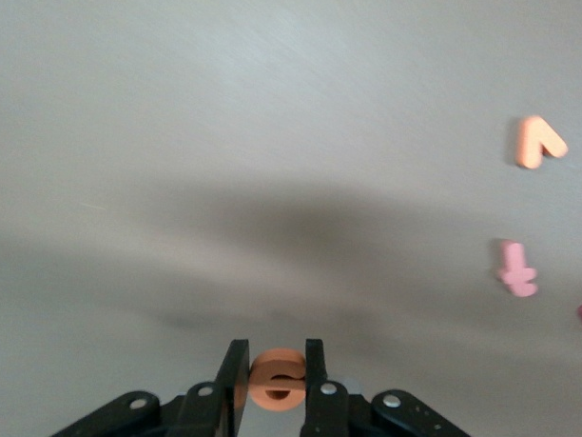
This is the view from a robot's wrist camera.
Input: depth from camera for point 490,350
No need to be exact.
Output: 219 millimetres
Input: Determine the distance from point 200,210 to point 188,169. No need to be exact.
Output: 23 millimetres
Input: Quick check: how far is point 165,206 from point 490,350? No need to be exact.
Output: 210 millimetres
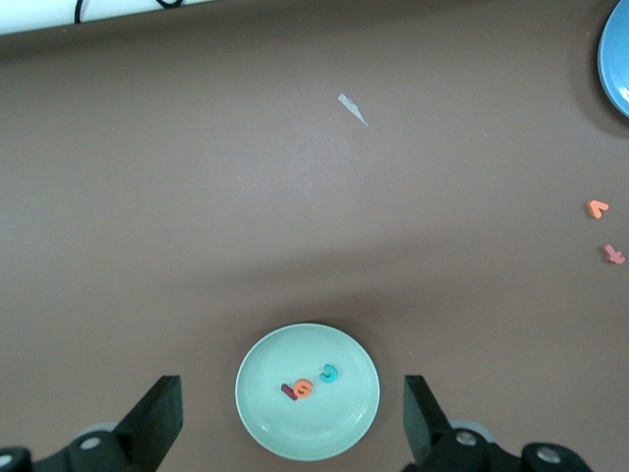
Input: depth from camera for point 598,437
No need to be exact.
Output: 555 millimetres
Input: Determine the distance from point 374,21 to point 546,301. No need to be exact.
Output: 449 millimetres
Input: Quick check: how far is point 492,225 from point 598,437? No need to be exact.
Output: 355 millimetres
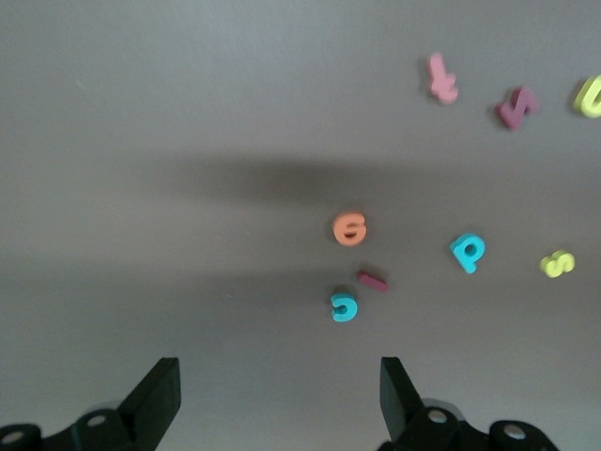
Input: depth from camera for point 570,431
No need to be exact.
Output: 409 millimetres
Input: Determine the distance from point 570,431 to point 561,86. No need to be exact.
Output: 380 millimetres
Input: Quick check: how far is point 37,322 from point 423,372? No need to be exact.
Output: 344 millimetres
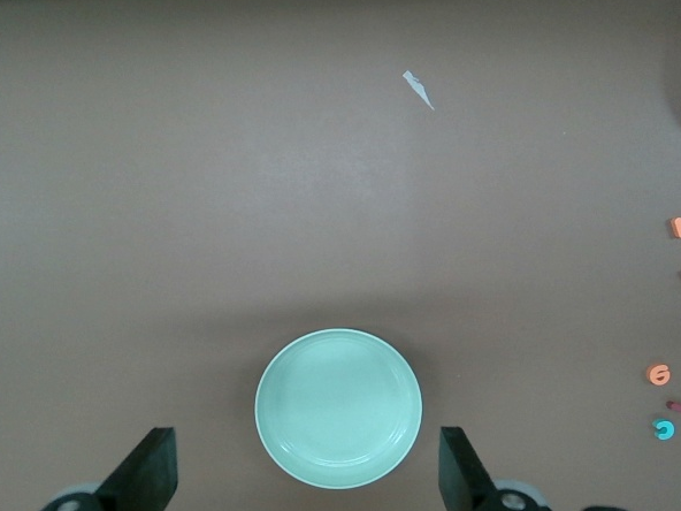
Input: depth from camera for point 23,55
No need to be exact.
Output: 506 millimetres
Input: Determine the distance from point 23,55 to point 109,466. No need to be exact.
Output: 496 millimetres
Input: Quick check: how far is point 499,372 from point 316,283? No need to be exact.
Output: 252 millimetres
